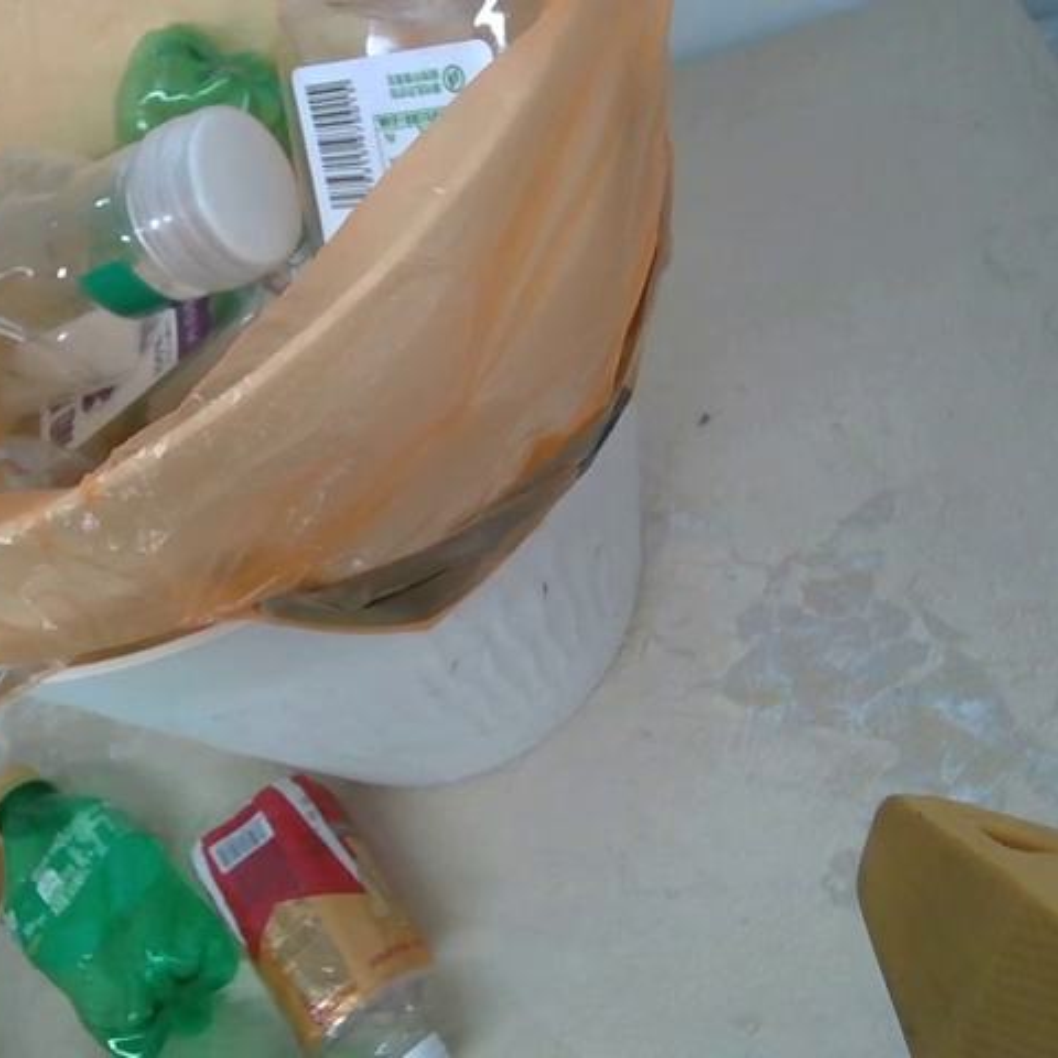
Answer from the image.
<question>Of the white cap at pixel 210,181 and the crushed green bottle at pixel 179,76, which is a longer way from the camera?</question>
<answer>the crushed green bottle</answer>
